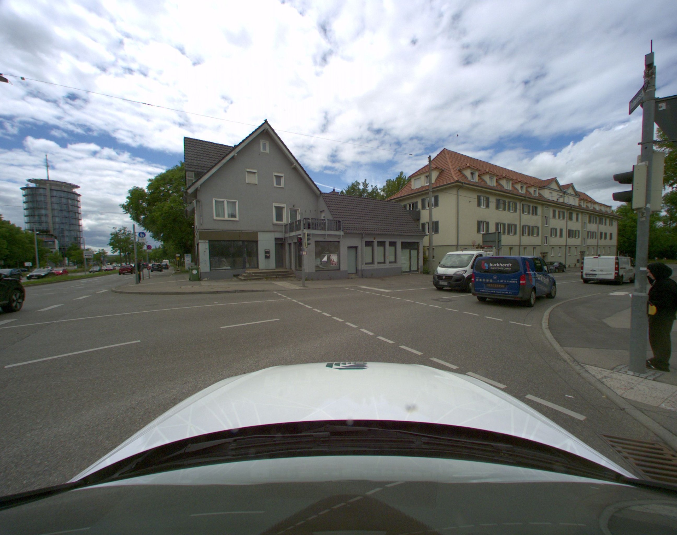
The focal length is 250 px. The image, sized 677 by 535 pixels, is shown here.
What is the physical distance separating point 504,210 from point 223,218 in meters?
31.4

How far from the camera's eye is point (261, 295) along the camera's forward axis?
11.5 meters

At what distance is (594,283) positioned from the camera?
17499mm

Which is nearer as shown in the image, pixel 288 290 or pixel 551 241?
pixel 288 290

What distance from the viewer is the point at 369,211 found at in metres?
22.8

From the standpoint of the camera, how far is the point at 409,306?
9.04 m

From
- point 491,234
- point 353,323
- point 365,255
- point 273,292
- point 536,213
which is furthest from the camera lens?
point 536,213

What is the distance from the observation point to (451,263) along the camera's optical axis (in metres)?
14.7

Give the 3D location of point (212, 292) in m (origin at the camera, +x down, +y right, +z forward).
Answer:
(1.23, -6.16, 11.95)

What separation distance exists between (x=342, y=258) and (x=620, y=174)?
16.2 metres

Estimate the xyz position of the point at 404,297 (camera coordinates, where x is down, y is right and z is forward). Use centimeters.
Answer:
(136, 269, 1114)

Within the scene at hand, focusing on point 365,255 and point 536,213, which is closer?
point 365,255

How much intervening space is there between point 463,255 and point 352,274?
8633mm

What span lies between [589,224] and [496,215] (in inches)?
1273

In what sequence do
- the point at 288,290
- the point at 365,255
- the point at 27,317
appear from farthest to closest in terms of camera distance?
1. the point at 365,255
2. the point at 288,290
3. the point at 27,317

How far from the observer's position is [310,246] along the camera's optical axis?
1782 cm

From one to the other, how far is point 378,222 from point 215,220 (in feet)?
42.6

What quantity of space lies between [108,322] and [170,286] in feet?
28.4

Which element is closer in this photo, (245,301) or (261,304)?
(261,304)

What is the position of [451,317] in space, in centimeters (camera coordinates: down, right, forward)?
(148, 319, 743)

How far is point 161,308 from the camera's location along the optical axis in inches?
329

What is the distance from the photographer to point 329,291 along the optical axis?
514 inches

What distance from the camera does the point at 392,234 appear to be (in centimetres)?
2126
